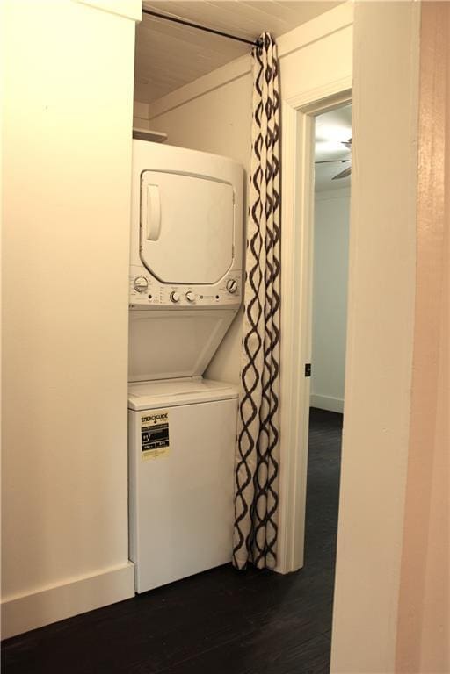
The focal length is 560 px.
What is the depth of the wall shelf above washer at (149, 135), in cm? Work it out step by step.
Edge pixels: (132, 132), (167, 138)
Physical size ≈ 18.1 cm
Size in the image = √((167 - 132)² + (138 - 132)²) = 36 px
Distance = focal length · physical size / size in the image = 560 · 18.1 / 36 = 281.6 cm
